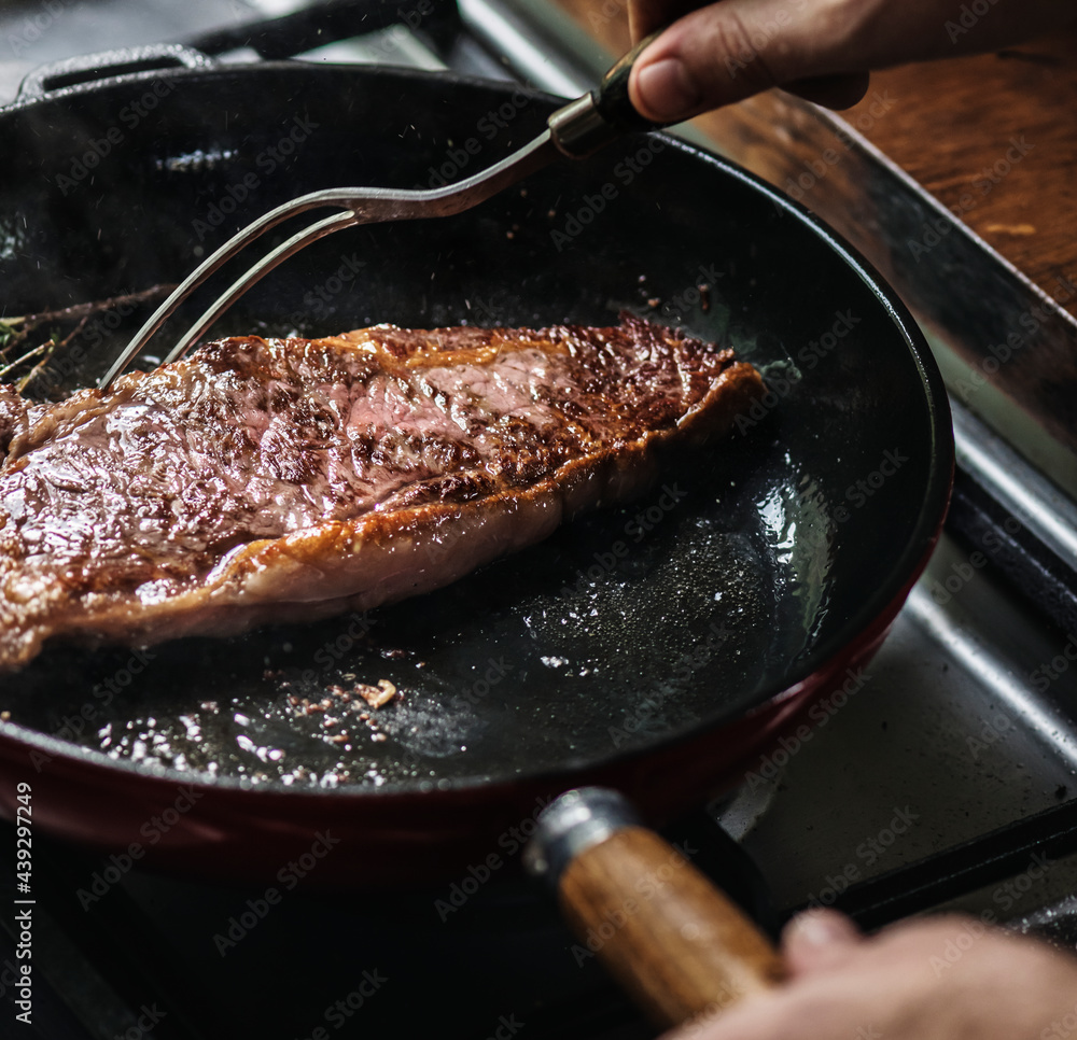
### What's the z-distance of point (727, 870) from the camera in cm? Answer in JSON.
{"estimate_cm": 35.8}

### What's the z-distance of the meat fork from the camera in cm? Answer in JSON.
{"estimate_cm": 42.6}

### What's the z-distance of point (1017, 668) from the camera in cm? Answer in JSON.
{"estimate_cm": 45.9}

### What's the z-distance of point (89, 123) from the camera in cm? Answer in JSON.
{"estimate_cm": 48.3}

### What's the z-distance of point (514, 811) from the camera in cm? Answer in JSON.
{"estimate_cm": 31.6}

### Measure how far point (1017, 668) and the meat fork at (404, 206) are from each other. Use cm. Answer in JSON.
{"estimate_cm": 21.8}

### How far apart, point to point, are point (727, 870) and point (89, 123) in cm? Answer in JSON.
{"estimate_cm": 29.5}

